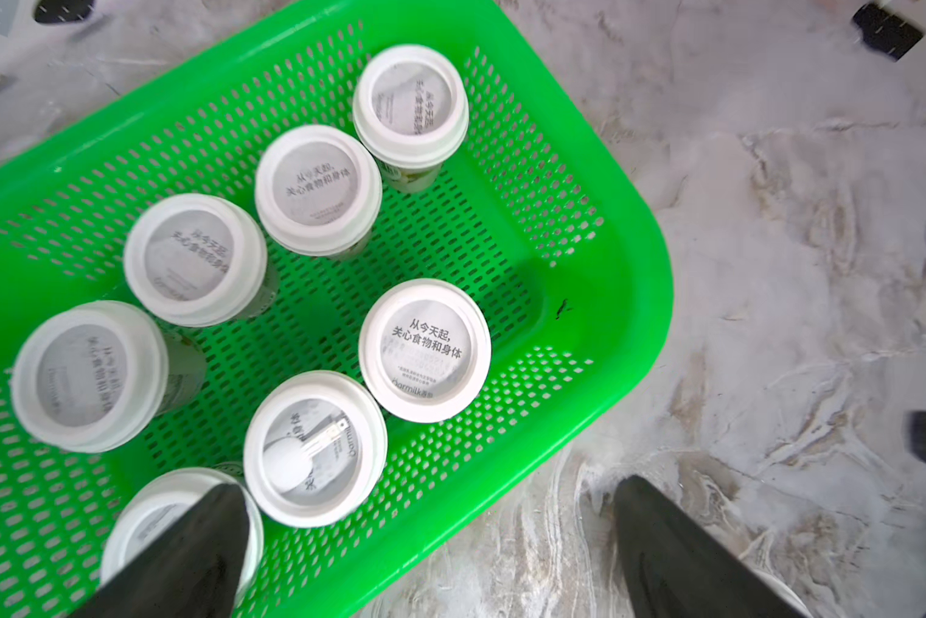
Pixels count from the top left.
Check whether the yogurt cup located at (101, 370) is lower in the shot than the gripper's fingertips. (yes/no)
No
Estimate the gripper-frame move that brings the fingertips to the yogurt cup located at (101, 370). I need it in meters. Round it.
0.17 meters left, 0.05 meters down, 0.10 meters forward
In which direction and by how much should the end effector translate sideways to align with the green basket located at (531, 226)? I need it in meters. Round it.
0.07 meters right
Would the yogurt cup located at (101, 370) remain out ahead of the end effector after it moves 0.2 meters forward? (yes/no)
No
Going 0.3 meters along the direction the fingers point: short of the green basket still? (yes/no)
No
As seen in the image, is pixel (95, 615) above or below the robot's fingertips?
Below
